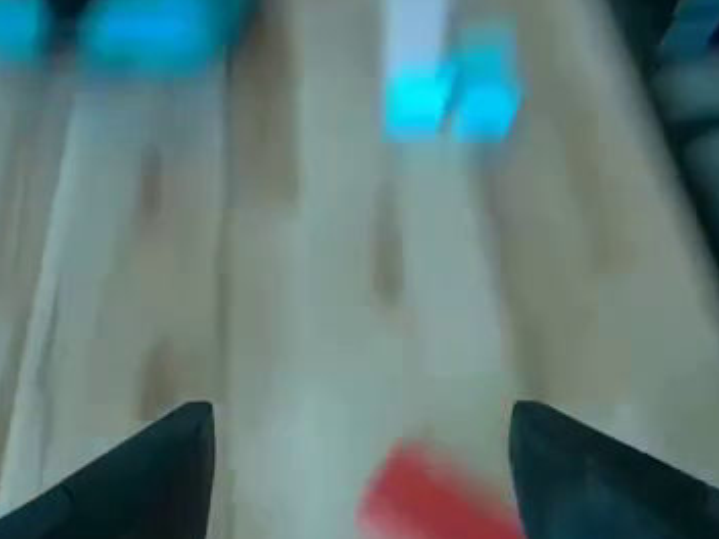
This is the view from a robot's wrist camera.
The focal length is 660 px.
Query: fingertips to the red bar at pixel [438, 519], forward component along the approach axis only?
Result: 105 mm
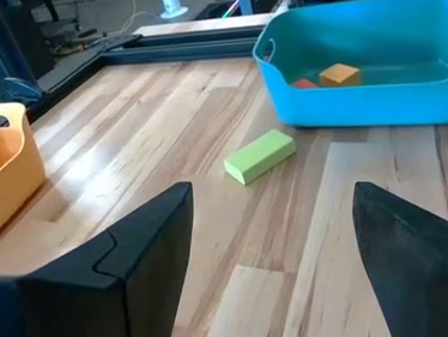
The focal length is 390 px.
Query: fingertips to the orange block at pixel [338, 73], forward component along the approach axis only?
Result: 302 mm
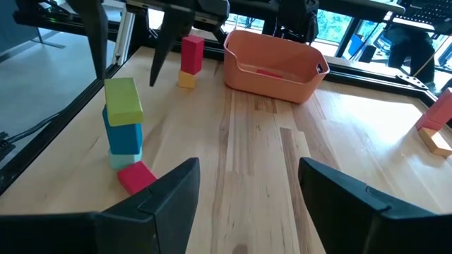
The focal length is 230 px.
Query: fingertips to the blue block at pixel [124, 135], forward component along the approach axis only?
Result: 127 mm
